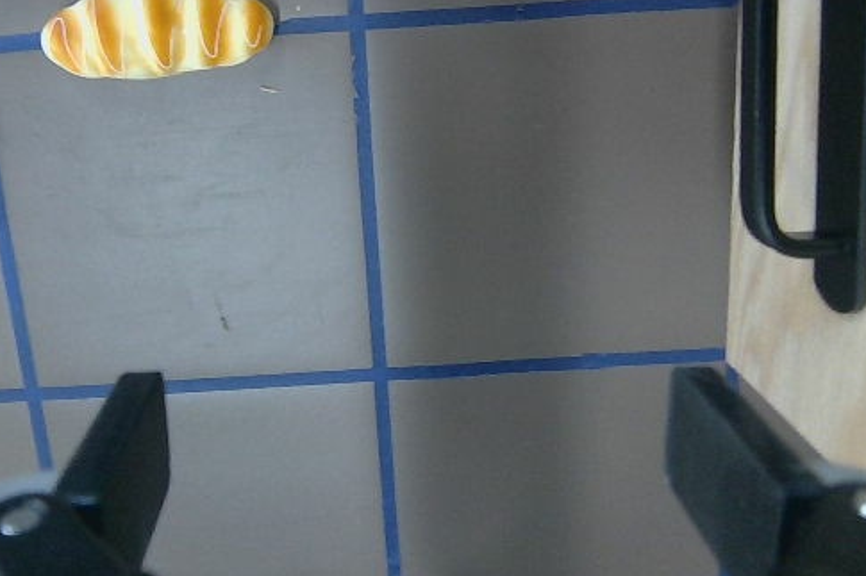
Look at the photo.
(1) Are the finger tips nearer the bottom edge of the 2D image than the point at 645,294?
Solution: Yes.
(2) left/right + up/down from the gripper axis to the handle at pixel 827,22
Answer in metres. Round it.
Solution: Right 0.15 m, then up 0.06 m.
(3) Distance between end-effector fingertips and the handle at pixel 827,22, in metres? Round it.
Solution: About 0.22 m.
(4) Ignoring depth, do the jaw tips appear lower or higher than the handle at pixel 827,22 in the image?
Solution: Lower.
